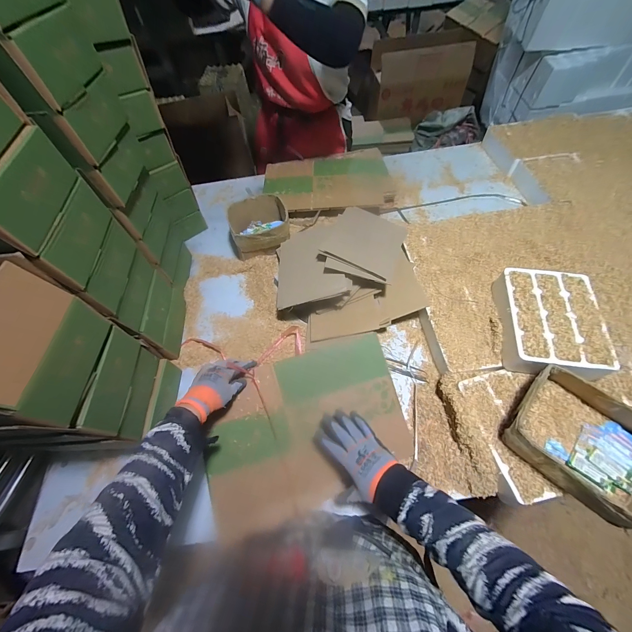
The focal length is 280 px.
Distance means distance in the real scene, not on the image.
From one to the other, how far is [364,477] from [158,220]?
2.597ft

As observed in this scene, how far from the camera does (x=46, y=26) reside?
16.85 inches

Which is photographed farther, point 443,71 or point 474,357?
point 443,71

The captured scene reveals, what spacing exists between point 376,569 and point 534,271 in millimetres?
717

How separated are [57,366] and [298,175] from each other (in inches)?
37.53

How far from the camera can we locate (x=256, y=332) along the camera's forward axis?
0.814 metres

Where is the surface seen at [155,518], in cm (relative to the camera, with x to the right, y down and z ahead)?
(-21.0, 26.6, 37.2)

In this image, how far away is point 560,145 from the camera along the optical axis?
41.46 inches

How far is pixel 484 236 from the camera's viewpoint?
0.848m

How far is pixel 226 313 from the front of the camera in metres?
0.859

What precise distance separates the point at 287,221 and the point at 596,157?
1157 millimetres

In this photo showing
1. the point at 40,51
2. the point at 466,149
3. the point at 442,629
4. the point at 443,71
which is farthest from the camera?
the point at 443,71

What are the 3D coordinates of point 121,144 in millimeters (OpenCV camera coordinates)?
(-410, -361, 597)

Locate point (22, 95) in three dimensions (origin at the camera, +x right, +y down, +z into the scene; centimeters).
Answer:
(-43.4, -32.5, 41.9)

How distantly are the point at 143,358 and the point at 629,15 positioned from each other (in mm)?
2526

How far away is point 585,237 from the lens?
2.709ft

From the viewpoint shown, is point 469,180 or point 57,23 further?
point 469,180

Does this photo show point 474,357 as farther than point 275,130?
No

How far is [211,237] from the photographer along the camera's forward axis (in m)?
1.042

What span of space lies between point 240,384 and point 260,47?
1.031 meters

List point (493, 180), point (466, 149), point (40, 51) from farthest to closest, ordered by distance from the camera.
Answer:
point (466, 149) > point (493, 180) > point (40, 51)

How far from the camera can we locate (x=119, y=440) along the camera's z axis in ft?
1.833

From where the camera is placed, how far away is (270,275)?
2.962 feet
